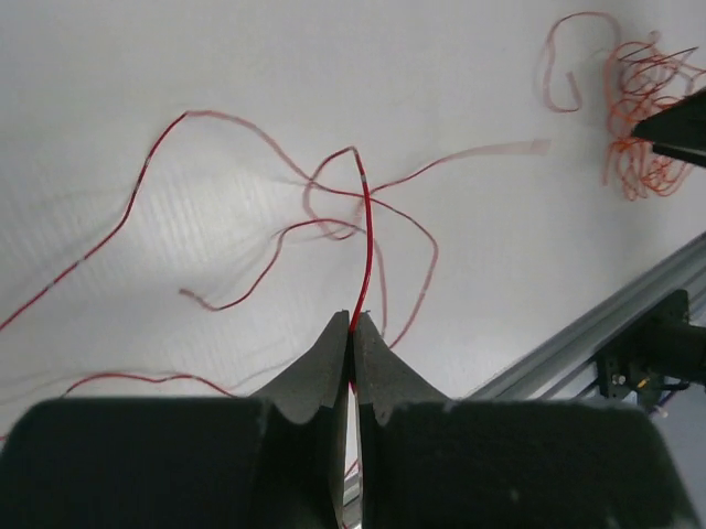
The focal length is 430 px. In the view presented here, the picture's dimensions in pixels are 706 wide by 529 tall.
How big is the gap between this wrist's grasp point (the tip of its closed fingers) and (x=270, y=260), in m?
0.116

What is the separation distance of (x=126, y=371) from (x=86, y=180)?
96 mm

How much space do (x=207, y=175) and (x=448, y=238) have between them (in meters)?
0.178

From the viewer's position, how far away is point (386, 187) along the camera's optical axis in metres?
0.291

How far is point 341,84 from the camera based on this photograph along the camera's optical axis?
0.265 meters

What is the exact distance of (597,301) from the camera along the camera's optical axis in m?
0.448

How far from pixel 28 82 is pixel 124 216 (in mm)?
67

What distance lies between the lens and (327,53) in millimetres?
258

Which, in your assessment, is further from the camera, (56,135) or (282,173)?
(282,173)

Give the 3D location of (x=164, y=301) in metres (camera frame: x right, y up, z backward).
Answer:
(-0.099, -0.016, -0.224)

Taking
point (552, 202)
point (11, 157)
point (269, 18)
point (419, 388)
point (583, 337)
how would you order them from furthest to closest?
point (583, 337) > point (552, 202) > point (269, 18) > point (11, 157) > point (419, 388)

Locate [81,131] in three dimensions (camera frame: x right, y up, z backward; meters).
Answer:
(-0.127, 0.064, -0.198)

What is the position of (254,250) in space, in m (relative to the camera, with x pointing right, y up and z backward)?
(-0.058, 0.012, -0.247)

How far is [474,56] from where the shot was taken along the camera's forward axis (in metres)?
0.321

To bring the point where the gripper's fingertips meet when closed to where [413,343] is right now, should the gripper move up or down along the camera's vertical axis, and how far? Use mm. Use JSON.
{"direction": "down", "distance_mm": 35}

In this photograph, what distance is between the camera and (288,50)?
246mm

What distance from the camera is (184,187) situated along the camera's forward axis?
0.224m

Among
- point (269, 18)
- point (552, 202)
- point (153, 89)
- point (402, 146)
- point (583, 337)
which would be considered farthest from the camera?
point (583, 337)

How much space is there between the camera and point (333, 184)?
269mm

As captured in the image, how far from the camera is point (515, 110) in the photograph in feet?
1.149

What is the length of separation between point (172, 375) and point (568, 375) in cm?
37.7

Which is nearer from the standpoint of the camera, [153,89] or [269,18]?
[153,89]

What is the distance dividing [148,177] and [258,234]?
63 mm

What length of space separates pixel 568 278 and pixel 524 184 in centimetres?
11.3

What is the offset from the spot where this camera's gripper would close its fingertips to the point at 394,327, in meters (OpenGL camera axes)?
(0.029, -0.023, -0.157)

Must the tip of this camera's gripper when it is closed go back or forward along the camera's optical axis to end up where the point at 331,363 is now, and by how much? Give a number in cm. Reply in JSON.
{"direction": "back", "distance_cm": 5.3}

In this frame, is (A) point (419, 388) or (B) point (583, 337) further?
(B) point (583, 337)
